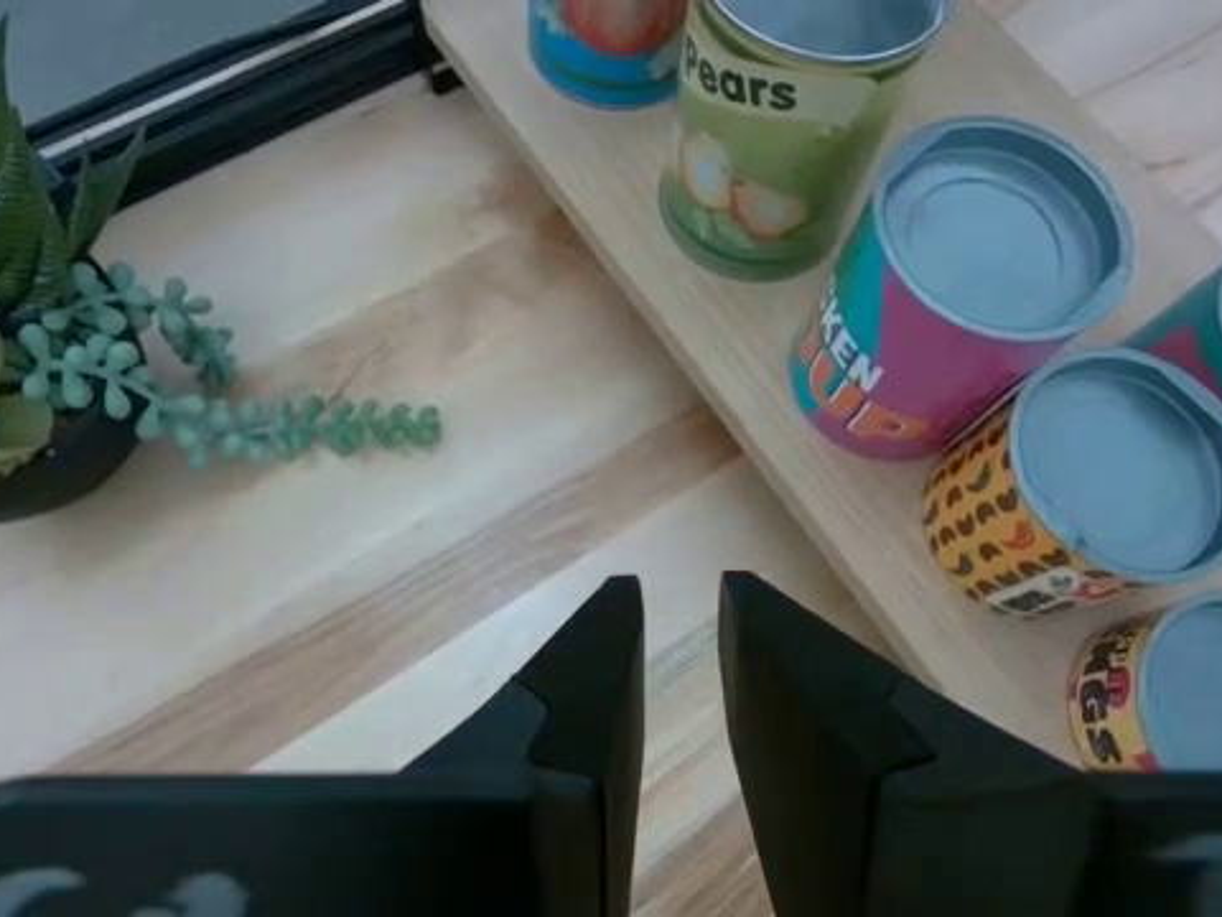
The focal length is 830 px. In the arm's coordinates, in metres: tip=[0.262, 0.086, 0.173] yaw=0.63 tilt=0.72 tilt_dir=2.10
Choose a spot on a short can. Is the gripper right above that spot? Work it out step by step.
Short can: at (1090, 492)
Going straight down, the gripper lands at: (591, 717)
Error right in the image ≈ 0.123 m
Error up in the image ≈ 0.048 m
Image right, in the arm's axes = (cos(yaw), sin(yaw)) = (cos(0.63), sin(0.63)) = (0.808, 0.589)
Image up, in the arm's axes = (-sin(yaw), cos(yaw)) = (-0.589, 0.808)
Move = error right × image right + error up × image up = 0.123 × (0.808, 0.589) + 0.048 × (-0.589, 0.808) = (0.071, 0.111) m
Goal = tip + move = (0.262, 0.086) + (0.071, 0.111) = (0.333, 0.197) m
Length of the move = √(0.071² + 0.111²) = 0.132 m
Lined up (within 0.02 m)? 0.132 ≥ 0.02, so no
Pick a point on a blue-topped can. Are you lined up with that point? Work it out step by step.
Blue-topped can: at (604, 42)
Going straight down, the gripper lands at: (591, 717)
Error right in the image ≈ 0.000 m
Error up in the image ≈ 0.223 m
Image right, in the arm's axes = (cos(yaw), sin(yaw)) = (cos(0.63), sin(0.63)) = (0.808, 0.589)
Image up, in the arm's axes = (-sin(yaw), cos(yaw)) = (-0.589, 0.808)
Move = error right × image right + error up × image up = 0.000 × (0.808, 0.589) + 0.223 × (-0.589, 0.808) = (-0.131, 0.180) m
Goal = tip + move = (0.262, 0.086) + (-0.131, 0.180) = (0.131, 0.266) m
Length of the move = √((-0.131)² + 0.180²) = 0.223 m
Lined up (within 0.02 m)? 0.223 ≥ 0.02, so no
